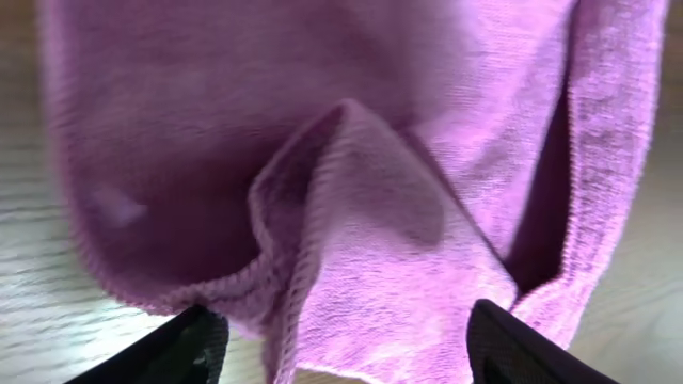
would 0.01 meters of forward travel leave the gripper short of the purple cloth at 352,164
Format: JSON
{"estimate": true}
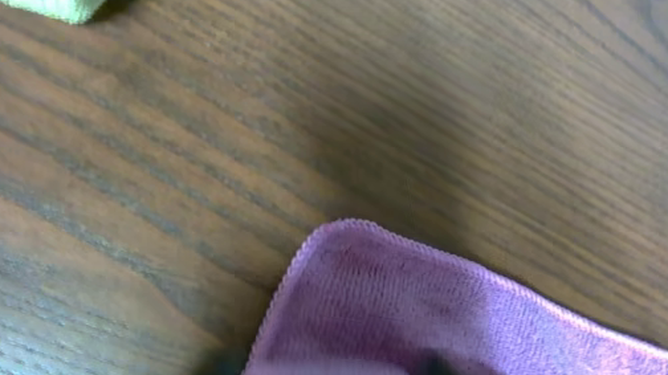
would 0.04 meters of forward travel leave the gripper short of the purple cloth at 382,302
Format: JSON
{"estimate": true}
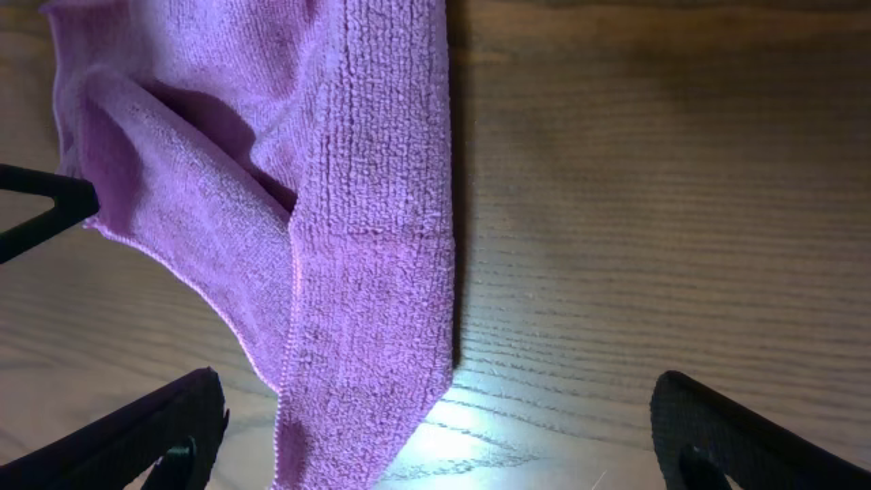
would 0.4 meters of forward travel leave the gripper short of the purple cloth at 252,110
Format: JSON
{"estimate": false}
